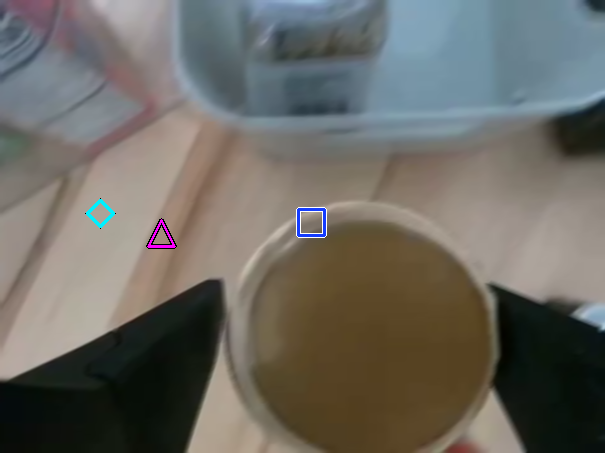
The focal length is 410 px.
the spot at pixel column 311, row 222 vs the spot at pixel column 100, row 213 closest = the spot at pixel column 311, row 222
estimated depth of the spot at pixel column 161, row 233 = 204 mm
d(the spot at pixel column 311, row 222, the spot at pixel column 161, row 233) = 134 mm
